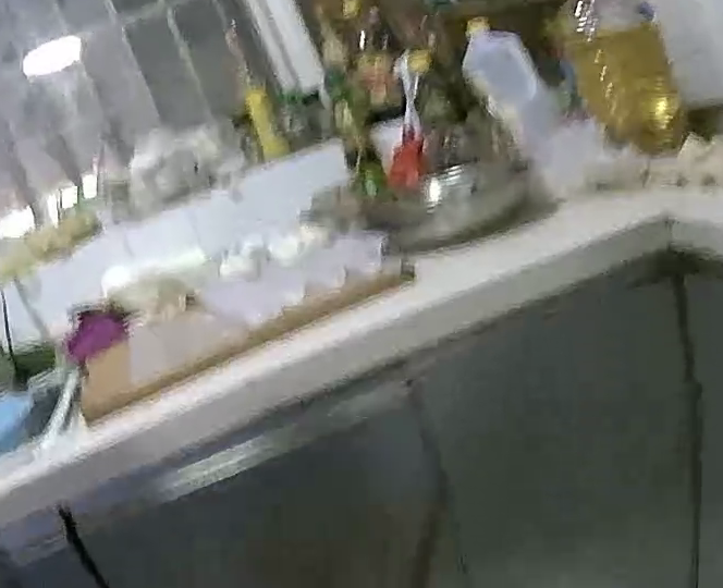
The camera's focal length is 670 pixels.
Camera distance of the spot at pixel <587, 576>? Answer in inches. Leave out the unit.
31.5

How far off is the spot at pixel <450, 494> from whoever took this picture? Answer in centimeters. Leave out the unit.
71.8

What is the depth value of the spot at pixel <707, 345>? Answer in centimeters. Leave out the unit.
75.0

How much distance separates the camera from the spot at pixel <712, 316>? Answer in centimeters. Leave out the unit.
72.4

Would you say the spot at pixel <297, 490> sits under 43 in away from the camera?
yes

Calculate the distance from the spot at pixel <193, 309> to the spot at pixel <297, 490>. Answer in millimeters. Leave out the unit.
348

